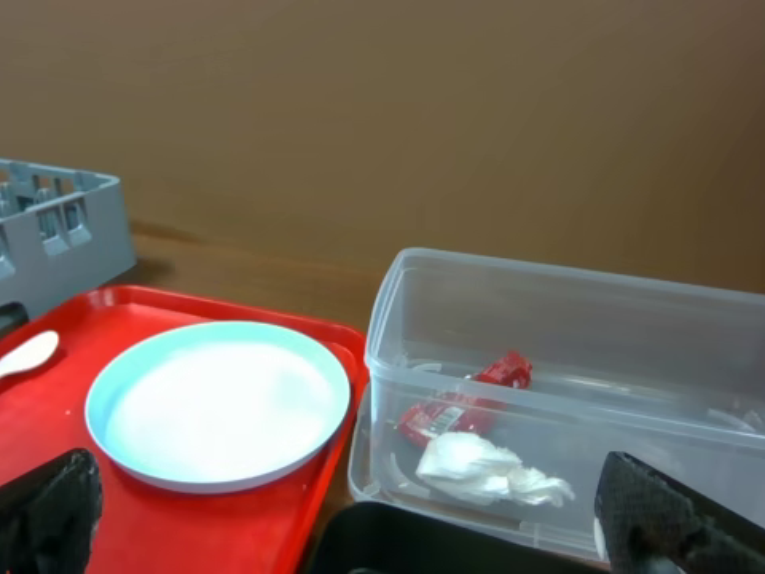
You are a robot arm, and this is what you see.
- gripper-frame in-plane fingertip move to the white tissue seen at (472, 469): right 7.0 cm, down 14.7 cm
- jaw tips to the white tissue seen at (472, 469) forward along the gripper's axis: 15.3 cm
